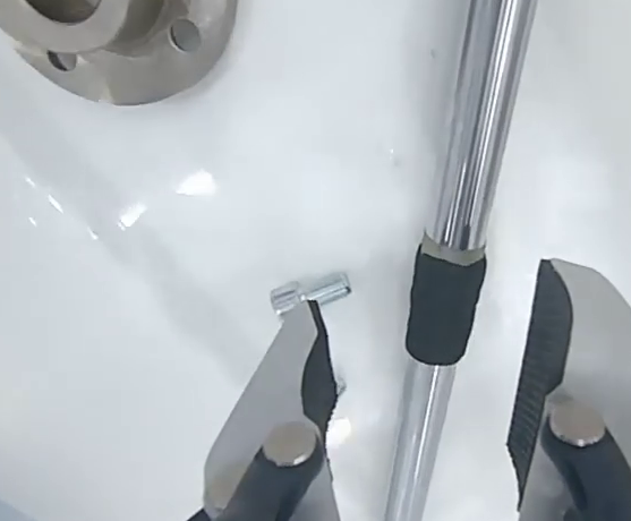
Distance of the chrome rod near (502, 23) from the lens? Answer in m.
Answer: 0.119 m
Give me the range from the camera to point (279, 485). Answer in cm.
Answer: 8.2 cm
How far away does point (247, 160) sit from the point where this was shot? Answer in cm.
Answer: 15.9 cm
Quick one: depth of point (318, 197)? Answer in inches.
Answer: 6.3 in
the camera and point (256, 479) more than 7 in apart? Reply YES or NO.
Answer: NO
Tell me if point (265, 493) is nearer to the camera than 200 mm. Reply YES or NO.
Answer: YES
